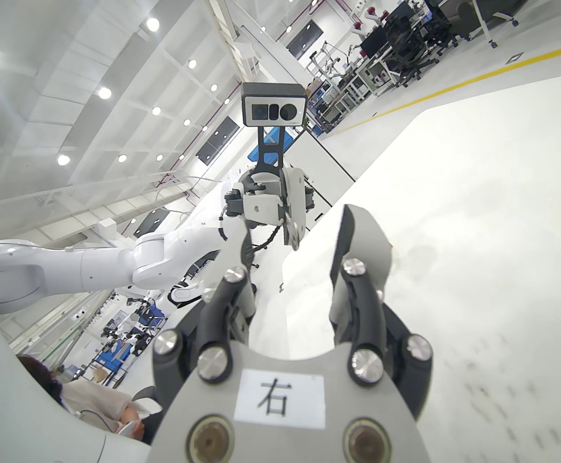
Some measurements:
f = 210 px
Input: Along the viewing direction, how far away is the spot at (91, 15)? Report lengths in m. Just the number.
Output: 2.02
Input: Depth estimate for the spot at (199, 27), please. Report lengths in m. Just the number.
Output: 3.43
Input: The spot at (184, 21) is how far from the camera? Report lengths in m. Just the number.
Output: 3.11
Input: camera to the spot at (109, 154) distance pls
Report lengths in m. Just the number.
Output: 3.83
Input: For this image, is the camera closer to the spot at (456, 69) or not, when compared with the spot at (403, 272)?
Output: No
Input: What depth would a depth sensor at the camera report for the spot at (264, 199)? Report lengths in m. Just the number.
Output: 0.16
